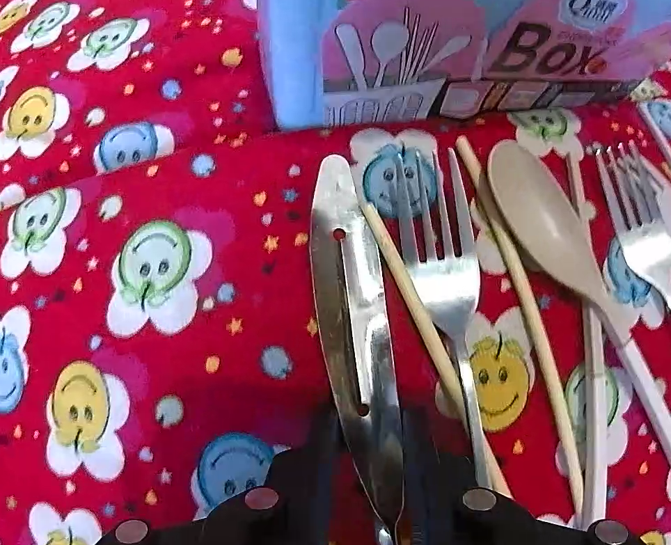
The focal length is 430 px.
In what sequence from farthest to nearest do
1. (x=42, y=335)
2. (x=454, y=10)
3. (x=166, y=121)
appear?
1. (x=166, y=121)
2. (x=42, y=335)
3. (x=454, y=10)

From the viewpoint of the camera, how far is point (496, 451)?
12.1 cm

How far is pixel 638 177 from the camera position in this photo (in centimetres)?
14.5

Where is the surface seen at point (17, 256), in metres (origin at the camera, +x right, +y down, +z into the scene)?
(-0.122, -0.009, 0.132)

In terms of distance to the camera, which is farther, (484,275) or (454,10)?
(484,275)

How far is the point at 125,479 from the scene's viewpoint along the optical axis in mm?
113

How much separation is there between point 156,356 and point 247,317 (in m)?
0.032

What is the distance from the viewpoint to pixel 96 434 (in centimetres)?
11.6

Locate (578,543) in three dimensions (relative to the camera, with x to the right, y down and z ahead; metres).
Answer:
(0.044, 0.049, 0.058)

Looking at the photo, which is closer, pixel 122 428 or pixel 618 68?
pixel 122 428

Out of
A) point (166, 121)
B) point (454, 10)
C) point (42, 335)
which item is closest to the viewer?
point (454, 10)

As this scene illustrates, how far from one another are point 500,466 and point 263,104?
166mm

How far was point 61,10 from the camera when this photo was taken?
171mm

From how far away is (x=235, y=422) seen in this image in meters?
0.120

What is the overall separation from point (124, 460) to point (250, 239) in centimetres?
8.2

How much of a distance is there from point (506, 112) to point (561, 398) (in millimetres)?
116

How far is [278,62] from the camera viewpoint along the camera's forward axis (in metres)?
0.128

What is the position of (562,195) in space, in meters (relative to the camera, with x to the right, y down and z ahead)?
(0.079, -0.028, 0.135)

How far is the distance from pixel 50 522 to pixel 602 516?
188mm

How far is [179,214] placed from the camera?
0.139m

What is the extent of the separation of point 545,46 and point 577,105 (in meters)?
0.060

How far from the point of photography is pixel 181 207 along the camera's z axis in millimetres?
140
